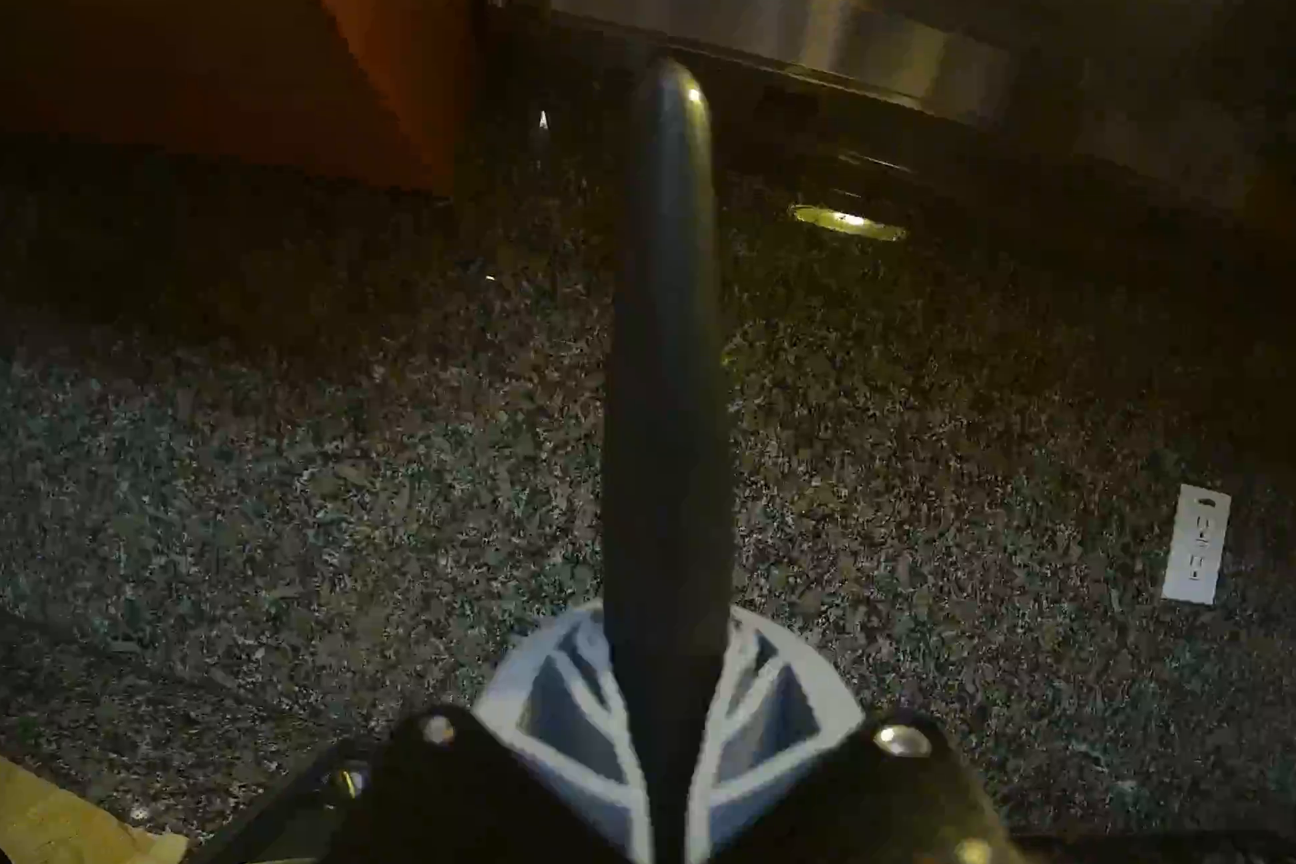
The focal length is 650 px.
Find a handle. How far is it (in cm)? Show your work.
Location: (669, 452)
Edge pixels: (603, 467), (730, 465)
Apparent span = √((730 - 603)² + (467 - 465)²) = 127 px
Actual span ≈ 2.0 cm
Depth = focal length × actual span / apparent span = 650 × 2.0 / 127 = 10.2 cm
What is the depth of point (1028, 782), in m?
0.555
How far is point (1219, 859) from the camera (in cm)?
44.6
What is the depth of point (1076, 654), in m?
0.562
